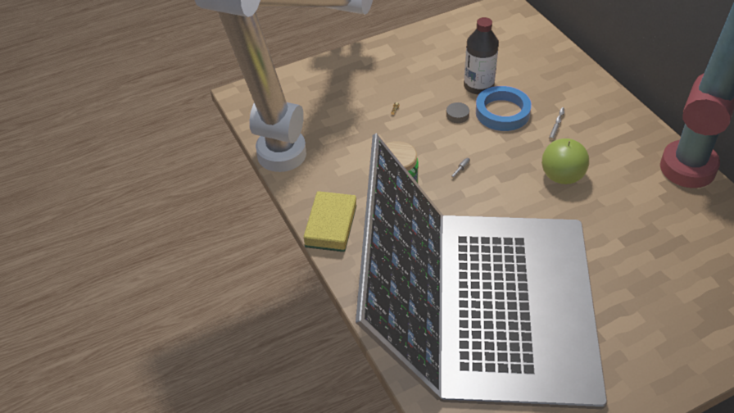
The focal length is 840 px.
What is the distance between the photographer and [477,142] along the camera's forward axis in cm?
159.1

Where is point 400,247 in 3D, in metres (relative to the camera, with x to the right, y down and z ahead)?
(0.051, 0.062, 1.260)

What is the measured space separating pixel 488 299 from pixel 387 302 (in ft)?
0.77

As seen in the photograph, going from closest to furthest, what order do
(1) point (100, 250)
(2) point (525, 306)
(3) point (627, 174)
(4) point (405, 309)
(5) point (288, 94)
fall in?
(4) point (405, 309) → (2) point (525, 306) → (3) point (627, 174) → (5) point (288, 94) → (1) point (100, 250)

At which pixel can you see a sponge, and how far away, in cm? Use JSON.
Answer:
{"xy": [330, 221], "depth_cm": 142.9}

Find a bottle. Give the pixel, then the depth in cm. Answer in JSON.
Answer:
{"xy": [481, 57], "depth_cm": 161.8}

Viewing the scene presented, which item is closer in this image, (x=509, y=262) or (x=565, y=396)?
(x=565, y=396)

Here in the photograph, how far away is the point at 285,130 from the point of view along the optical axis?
147.8 cm

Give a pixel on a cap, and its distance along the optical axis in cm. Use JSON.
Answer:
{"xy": [457, 112], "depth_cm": 162.8}

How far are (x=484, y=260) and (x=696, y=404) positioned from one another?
385 millimetres

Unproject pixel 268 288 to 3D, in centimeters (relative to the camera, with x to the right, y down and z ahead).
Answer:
(-27.1, 22.6, 229.7)

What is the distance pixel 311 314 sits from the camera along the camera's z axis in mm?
2236

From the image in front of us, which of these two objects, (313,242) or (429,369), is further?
(313,242)

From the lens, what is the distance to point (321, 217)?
56.52 inches

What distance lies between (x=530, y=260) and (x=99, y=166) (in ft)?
5.56

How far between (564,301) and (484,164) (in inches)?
13.23

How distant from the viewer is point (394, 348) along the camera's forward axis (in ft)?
3.73

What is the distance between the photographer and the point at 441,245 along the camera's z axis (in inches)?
55.28

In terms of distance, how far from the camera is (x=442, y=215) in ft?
4.76

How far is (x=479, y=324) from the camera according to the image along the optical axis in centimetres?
129.8
